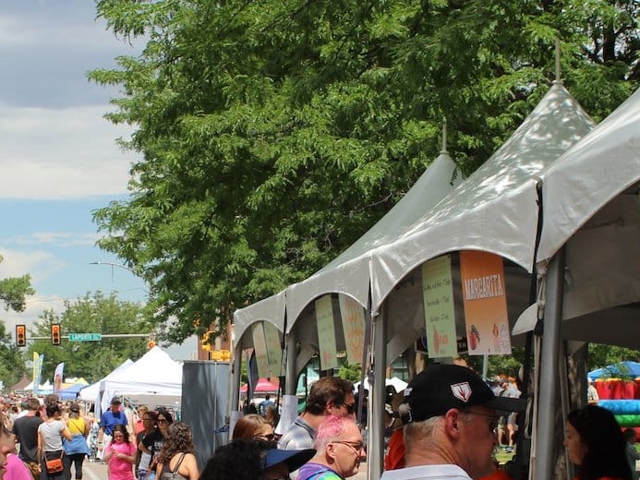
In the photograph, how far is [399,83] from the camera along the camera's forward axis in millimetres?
9547

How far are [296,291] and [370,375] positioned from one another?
2.02 meters

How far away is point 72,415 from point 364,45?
15.4 meters

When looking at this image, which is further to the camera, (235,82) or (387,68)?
(235,82)

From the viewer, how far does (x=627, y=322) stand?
10565 millimetres

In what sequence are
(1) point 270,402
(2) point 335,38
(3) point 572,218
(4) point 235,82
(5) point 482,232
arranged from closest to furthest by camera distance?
(3) point 572,218, (5) point 482,232, (2) point 335,38, (4) point 235,82, (1) point 270,402

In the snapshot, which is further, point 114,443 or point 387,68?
point 114,443

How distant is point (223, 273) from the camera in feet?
71.3

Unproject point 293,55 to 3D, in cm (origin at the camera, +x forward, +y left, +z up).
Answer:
(1233, 25, 169)

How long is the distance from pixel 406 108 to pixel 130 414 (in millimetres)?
43965

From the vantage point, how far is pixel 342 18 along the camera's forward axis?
1090cm

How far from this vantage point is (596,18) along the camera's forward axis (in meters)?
14.4

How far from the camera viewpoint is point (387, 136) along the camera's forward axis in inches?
590

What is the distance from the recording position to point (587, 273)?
727 centimetres

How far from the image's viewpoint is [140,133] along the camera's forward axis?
22401 millimetres

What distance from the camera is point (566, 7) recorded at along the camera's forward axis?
1392cm

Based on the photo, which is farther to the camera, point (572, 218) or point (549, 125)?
point (549, 125)

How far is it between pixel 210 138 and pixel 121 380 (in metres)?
18.0

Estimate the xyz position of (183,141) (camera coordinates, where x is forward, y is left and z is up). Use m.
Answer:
(17.66, 1.82, 1.31)

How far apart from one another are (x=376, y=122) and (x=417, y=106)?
5.34 feet

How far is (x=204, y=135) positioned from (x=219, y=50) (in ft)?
16.0

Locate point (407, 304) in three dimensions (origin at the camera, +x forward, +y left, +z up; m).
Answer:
(11.12, -0.72, -0.53)

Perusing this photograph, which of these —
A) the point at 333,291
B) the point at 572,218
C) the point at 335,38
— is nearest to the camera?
the point at 572,218
